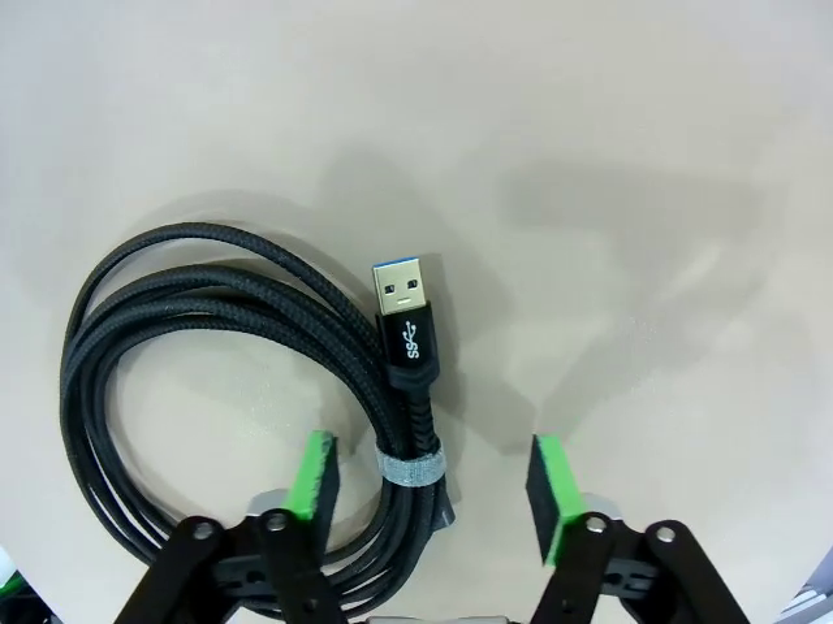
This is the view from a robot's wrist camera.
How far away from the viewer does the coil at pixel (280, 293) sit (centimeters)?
Roughly 11.8 cm
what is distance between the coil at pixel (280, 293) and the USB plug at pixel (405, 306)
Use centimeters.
Roughly 3.3 cm
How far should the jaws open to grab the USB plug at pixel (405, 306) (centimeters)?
Roughly 1.4 cm
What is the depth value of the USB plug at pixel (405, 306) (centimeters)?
Roughly 11.9 cm
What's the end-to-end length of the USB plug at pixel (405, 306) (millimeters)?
Roughly 35 mm
